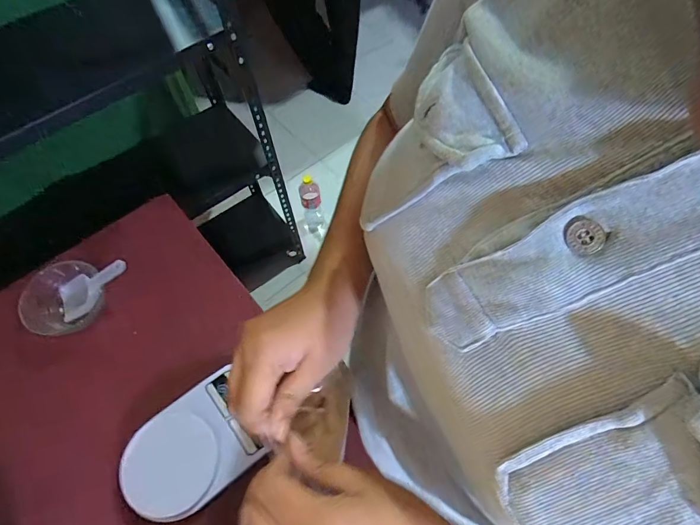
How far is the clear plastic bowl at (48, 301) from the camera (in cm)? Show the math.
Edges: (18, 300), (105, 300)
Actual size ≈ 13.8 cm
Apparent size = 105 − 18 = 87 px
Focal length ≈ 400 px
Distance = focal length × actual size ÷ apparent size = 400 × 13.8 ÷ 87 = 63.4 cm
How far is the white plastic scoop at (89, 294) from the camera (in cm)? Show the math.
Edges: (62, 307), (126, 268)
Actual size ≈ 12.1 cm
Apparent size = √((126 − 62)² + (307 − 268)²) = 75 px
Distance = focal length × actual size ÷ apparent size = 400 × 12.1 ÷ 75 = 64.5 cm
